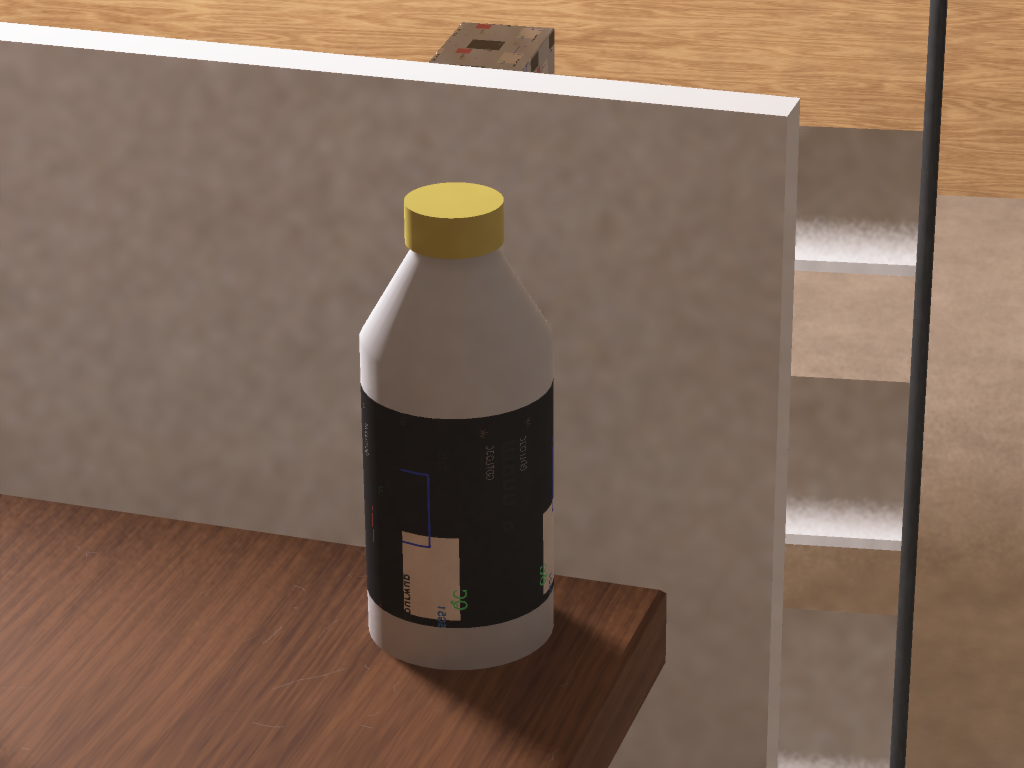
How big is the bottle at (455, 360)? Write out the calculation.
Physical size ≈ 15.2 cm
Endpoints: (454, 182), (459, 669)
Size in the image = √((459 - 454)² + (669 - 182)²) = 487 px
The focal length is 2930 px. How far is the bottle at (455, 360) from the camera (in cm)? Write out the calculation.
Distance from the camera = focal length · physical size / size in the image = 2930 · 15.2 / 487 = 91.4 cm
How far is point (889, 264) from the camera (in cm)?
180.1
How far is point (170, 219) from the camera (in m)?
1.097
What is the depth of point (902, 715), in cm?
192.6
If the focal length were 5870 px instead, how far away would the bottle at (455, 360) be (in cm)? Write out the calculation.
Distance from the camera = focal length · physical size / size in the image = 5870 · 15.2 / 487 = 183.2 cm
